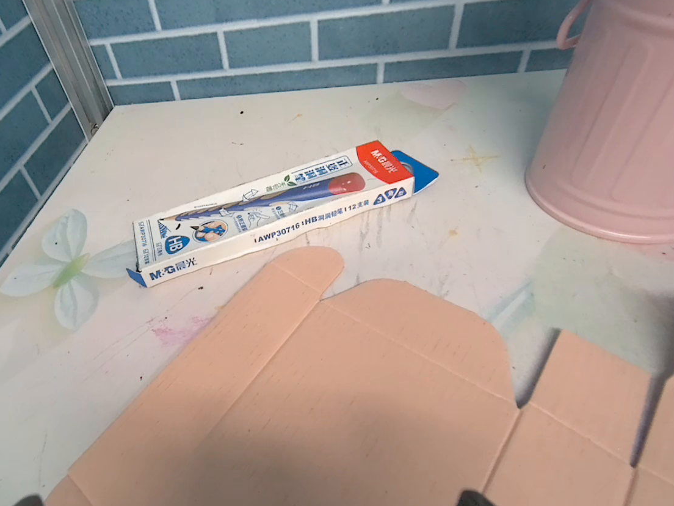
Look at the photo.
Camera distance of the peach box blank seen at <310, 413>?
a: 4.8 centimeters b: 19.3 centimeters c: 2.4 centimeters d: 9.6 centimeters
b
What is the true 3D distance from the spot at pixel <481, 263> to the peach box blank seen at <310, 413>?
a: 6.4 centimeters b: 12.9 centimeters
b
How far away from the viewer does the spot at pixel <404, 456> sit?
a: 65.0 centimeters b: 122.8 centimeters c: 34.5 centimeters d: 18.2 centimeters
d
